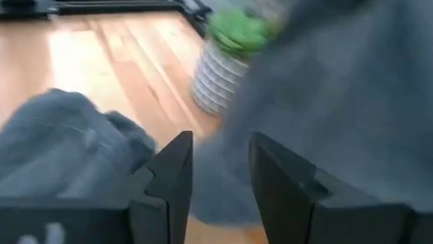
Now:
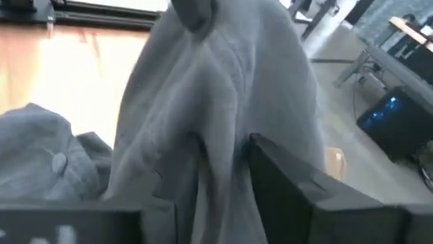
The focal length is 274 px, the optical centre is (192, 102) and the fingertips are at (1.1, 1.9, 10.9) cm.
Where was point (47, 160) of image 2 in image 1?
[78, 139]
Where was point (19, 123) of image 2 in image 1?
[46, 107]
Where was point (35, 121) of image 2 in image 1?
[61, 102]
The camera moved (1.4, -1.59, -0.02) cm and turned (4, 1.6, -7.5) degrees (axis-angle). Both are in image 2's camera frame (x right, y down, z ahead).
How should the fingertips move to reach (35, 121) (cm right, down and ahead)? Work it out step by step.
Same point in image 1: (61, 102)
Lens distortion: small
Without the rotation = (61, 102) rotated by (-4, -1.6, 7.5) degrees = (51, 103)
Parallax in y = 103 - 121 = -18 px
Pixels from centre = 103 - 102 = 1 px
Depth = (focal length · move down - pixels from centre · move ahead) / parallax = (274 · (-1.59) - 1 · (-0.02)) / (-18) = (-435.66 - (-0.02)) / (-18) = -435.64 / (-18) = 24.2 cm
Right of the camera ≈ -14.0 cm
Down from the camera ≈ 1.6 cm
From the fingertips = (right, down, depth) - fingertips = (-14.0, 1.6, 24.2) - (1.1, 1.9, 10.9) = (-15.1, -0.3, 13.3) cm
If I closed now, would that point be between the fingertips? no
